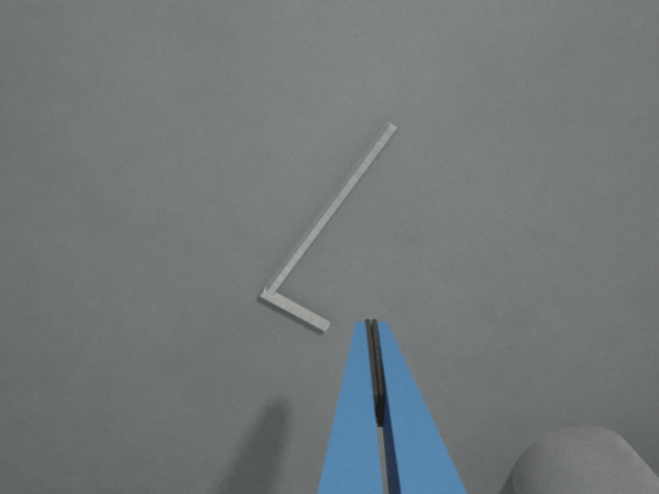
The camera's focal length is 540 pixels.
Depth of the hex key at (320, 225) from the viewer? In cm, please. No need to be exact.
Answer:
19
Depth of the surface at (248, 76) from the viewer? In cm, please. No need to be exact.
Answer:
17
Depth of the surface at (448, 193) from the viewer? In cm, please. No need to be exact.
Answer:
20
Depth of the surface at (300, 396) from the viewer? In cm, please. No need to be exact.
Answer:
24
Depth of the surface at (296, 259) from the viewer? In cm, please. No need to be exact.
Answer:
20
